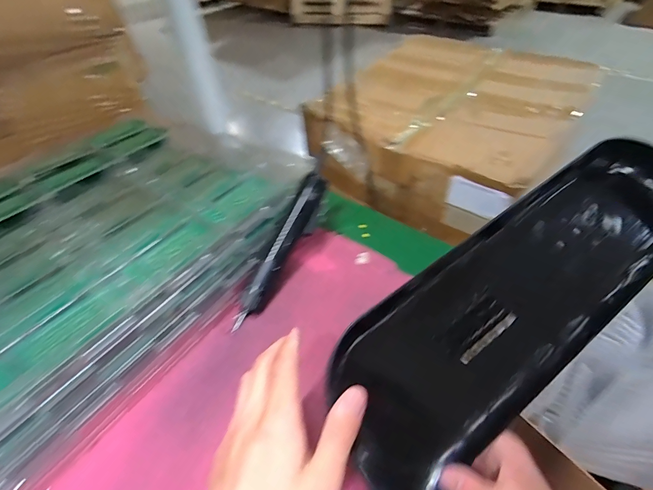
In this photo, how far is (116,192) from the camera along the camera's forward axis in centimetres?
51.1

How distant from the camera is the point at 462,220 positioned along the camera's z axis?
2.231ft

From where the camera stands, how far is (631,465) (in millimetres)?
482

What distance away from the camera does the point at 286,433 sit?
211 mm

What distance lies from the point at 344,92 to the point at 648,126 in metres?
1.257

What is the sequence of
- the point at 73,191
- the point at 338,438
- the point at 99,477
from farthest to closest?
the point at 73,191, the point at 99,477, the point at 338,438

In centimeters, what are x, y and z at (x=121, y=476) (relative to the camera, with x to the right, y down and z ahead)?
(-19.1, 21.7, 32.6)

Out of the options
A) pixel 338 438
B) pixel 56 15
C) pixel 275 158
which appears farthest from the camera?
pixel 56 15

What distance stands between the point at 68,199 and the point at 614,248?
2.323ft

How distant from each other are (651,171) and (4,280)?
76.8 centimetres

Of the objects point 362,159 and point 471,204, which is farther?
point 471,204

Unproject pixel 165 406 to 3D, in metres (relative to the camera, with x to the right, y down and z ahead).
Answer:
(-0.166, 0.166, 0.360)

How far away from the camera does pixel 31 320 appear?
371 mm

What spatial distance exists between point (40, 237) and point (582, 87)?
3.464 ft

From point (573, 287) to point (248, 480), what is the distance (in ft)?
1.334

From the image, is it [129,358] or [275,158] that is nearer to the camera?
[129,358]

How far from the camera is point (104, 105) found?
0.958m

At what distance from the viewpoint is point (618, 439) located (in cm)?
53.8

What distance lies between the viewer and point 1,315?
0.377 m

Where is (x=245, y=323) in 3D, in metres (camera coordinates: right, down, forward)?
(-0.098, 0.095, 0.423)

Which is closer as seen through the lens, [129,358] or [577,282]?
[129,358]

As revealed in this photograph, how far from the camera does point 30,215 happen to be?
1.603 feet

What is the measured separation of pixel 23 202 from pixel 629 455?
94.2 cm
